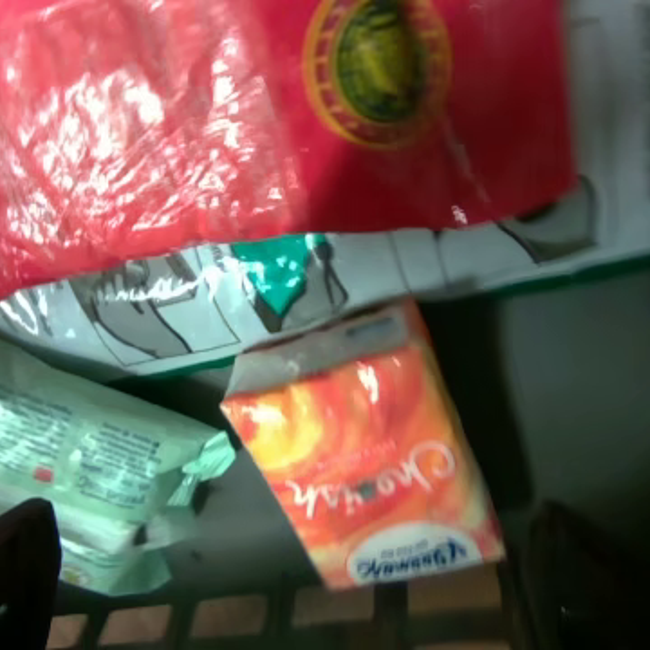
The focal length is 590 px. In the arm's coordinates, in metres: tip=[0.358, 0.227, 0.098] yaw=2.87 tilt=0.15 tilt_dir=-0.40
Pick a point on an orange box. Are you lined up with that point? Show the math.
Orange box: pixel (340, 408)
Going straight down, the gripper lands at: (310, 392)
Error right in the picture: about 0.007 m
Error up in the picture: about -0.003 m
Picture right, in the arm's axes = (cos(yaw), sin(yaw)) = (cos(2.87), sin(2.87)) = (-0.963, 0.268)
Picture up, in the arm's axes = (-sin(yaw), cos(yaw)) = (-0.268, -0.963)
Move = error right * picture right + error up * picture up = 0.007 * (-0.963, 0.268) + (-0.003) * (-0.268, -0.963) = (-0.006, 0.005) m
Target = tip + move = (0.358, 0.227) + (-0.006, 0.005) = (0.352, 0.232) m
Distance to move = sqrt((-0.006)^2 + 0.005^2) = 0.008 m
Lined up (within 0.02 m)? 0.008 < 0.02, so yes
